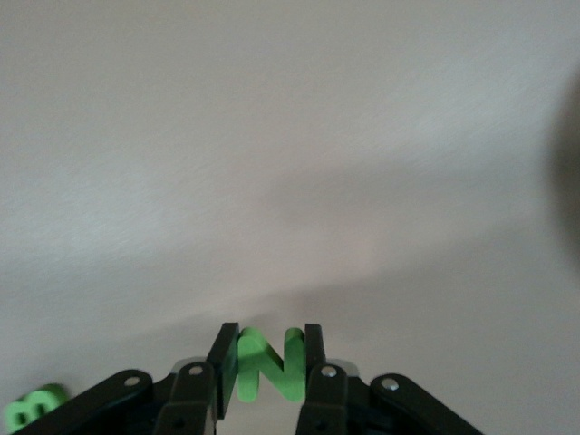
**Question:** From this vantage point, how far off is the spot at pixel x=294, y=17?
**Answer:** ~19.3 centimetres

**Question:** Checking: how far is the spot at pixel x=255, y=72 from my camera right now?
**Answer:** ~19.5 centimetres

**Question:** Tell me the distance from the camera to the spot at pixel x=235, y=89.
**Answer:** ~19.5 centimetres

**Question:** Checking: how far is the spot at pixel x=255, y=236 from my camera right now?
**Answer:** ~20.1 centimetres

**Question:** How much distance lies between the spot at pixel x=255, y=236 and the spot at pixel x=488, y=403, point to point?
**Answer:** ~17.3 centimetres

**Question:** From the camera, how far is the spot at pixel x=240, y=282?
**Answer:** ~20.3 centimetres

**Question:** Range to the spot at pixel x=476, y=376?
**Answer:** ~20.9 centimetres

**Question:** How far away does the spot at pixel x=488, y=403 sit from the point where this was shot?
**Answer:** ~21.0 centimetres

